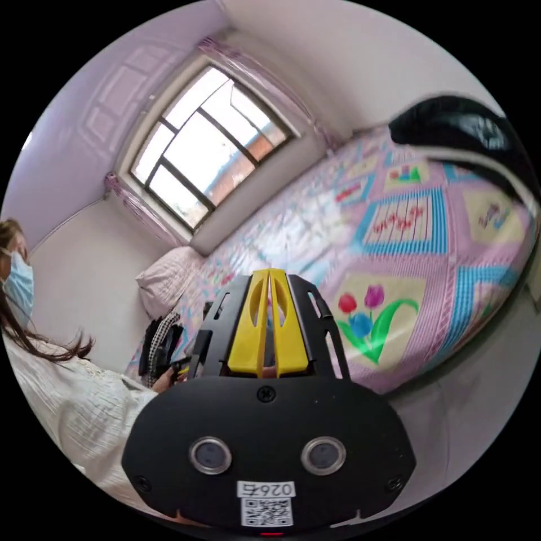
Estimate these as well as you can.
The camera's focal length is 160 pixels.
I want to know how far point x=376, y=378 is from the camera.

about 225 millimeters

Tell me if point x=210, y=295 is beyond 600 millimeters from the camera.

yes

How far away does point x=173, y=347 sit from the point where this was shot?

about 925 millimeters

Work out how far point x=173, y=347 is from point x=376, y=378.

about 1166 millimeters

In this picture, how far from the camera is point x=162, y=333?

about 888 millimeters

